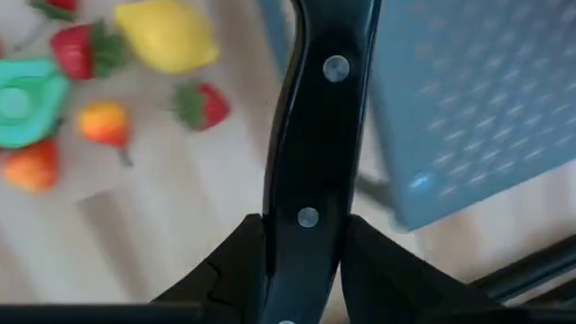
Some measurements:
- Determine whether the black-handled knife at pixel (304, 165) is positioned at a distance of less than 0.048 meters from the camera.
- No
- Is the gap between the camera and the yellow fruit at pixel (169, 31) smaller than 0.3 meters?
- Yes
- Tell me if the spot at (438, 62) is farther away than the green fruit at pixel (9, 100).
- No
- For this photo, is the spot at (504, 128) or the spot at (298, 245) closer to the camera? Reply in plain English.
- The spot at (298, 245) is closest.
- Let me know the depth of the spot at (365, 73). Reply in plain English.
- Looks like 0.082 meters.
- Going by depth from the camera, is the spot at (436, 53) the nearer one relative to the spot at (139, 295)?
- Yes
- Depth estimate for the spot at (105, 4), please. Reply in plain English.
- The spot at (105, 4) sits about 0.231 meters away.
